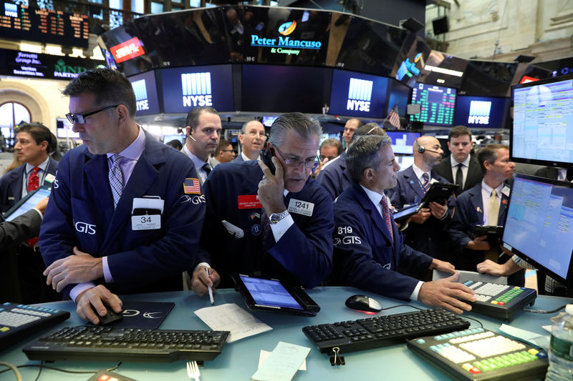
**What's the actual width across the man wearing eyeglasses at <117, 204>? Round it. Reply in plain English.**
Approximately 47 cm.

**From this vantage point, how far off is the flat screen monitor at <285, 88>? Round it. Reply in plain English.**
Its depth is about 461 cm.

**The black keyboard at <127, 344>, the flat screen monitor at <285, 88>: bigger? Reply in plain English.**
The flat screen monitor is bigger in reality.

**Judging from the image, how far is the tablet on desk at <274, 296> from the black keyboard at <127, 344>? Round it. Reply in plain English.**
approx 40 cm

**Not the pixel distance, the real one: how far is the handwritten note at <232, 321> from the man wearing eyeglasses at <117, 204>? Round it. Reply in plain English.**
Roughly 50 cm.

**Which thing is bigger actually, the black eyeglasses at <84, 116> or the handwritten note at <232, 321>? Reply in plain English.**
Probably the handwritten note.

